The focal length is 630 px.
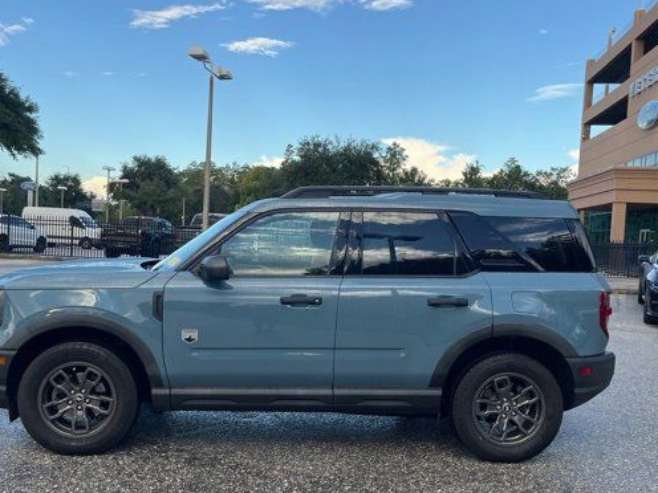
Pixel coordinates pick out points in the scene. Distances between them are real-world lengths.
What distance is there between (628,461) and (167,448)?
10.7ft

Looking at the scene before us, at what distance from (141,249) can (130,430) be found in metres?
21.8

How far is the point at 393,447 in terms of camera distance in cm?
463

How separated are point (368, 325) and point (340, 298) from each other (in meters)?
0.26

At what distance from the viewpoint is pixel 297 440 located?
15.4 feet

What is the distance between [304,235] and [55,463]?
89.4 inches

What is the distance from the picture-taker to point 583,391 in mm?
4403

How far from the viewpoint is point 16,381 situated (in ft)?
13.9

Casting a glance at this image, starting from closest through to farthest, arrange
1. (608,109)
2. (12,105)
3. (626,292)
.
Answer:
(626,292) → (12,105) → (608,109)

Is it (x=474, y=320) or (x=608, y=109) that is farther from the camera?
(x=608, y=109)

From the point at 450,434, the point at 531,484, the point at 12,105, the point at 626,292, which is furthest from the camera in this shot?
the point at 12,105

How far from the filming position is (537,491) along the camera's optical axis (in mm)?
3948

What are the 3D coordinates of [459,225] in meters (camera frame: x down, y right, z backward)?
(-0.14, 0.92, -4.46)

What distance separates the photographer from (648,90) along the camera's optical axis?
38946 mm

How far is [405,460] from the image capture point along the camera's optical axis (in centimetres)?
436

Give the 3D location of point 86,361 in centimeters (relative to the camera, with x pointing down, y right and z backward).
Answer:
(77, -162, -411)

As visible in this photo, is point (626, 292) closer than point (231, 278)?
No

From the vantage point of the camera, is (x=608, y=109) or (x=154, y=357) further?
(x=608, y=109)

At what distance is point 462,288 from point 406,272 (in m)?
0.39

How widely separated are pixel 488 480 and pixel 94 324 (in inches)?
109

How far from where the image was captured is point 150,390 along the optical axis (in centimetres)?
418

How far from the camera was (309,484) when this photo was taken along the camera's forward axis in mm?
3887

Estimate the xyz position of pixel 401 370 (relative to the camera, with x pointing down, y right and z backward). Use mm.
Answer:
(839, 487, -4234)
